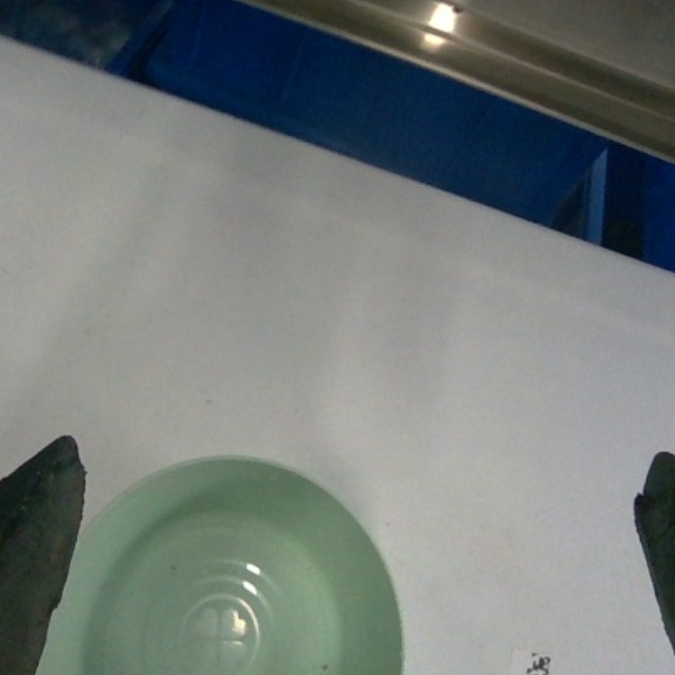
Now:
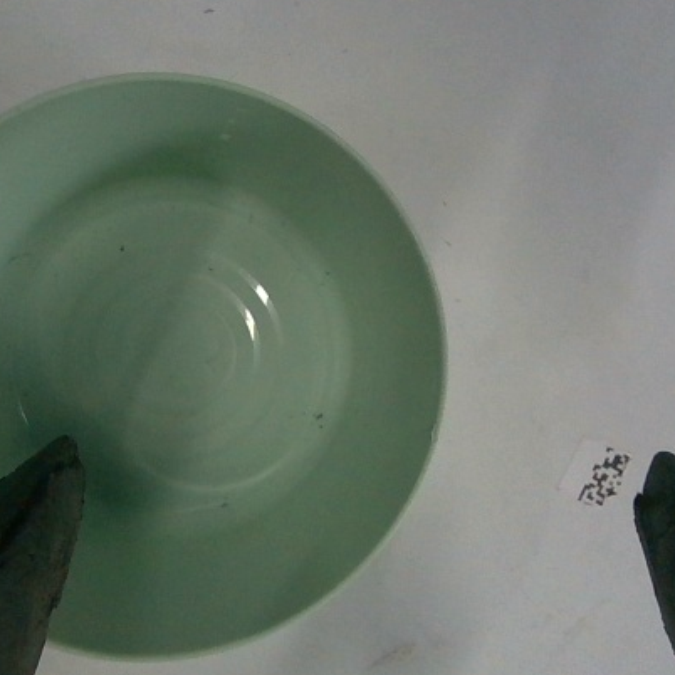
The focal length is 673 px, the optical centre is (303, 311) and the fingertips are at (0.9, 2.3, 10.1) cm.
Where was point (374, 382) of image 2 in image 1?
[359, 631]
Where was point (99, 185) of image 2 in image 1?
[155, 527]
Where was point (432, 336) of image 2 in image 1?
[388, 591]
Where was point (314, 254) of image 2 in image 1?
[300, 547]
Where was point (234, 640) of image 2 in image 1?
out of view
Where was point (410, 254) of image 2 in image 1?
[364, 537]
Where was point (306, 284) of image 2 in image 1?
[299, 569]
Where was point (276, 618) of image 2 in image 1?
out of view
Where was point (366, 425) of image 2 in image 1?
[360, 666]
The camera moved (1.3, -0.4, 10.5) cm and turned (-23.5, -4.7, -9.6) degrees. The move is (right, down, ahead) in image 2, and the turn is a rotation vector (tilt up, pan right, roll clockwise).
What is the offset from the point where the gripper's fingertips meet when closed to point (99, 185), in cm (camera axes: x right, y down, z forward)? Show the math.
In image 1: (155, 527)
Lens distortion: small
With the camera's turn undone = (155, 527) rotated by (23.5, 4.7, 9.6) degrees = (207, 222)
Parallax in x = 207 - 99 = 108 px
Pixels from centre = 207 - 303 = -96 px
Depth = (focal length * move right - pixels from centre * move ahead) / parallax = (673 * 1.3 - (-96) * 10.5) / 108 = (874.9 - (-1008)) / 108 = 1882.9 / 108 = 17.4 cm
Right of the camera = (x - centre x) * depth / focal length = (99 - 303) * 17.4 / 673 = -5.3 cm
Down from the camera = (y - centre y) * depth / focal length = (185 - 311) * 17.4 / 673 = -3.3 cm
Offset = (right, down, depth) - fingertips = (-5.3, -3.3, 17.4) - (0.9, 2.3, 10.1) = (-6.2, -5.6, 7.3) cm
Between the fingers? no
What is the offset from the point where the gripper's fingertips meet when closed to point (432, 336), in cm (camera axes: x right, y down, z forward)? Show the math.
In image 1: (388, 591)
Lens distortion: small
With the camera's turn undone = (388, 591) rotated by (23.5, 4.7, 9.6) degrees = (414, 316)
Parallax in y = 316 - 336 = -20 px
Pixels from centre = 316 - 311 = 5 px
Depth = (focal length * move down - pixels from centre * move ahead) / parallax = (673 * (-0.4) - 5 * 10.5) / (-20) = (-269.2 - 52.5) / (-20) = -321.7 / (-20) = 16.1 cm
Right of the camera = (x - centre x) * depth / focal length = (432 - 303) * 16.1 / 673 = 3.1 cm
Down from the camera = (y - centre y) * depth / focal length = (336 - 311) * 16.1 / 673 = 0.6 cm
Offset = (right, down, depth) - fingertips = (3.1, 0.6, 16.1) - (0.9, 2.3, 10.1) = (2.2, -1.7, 6.0) cm
Between the fingers? no
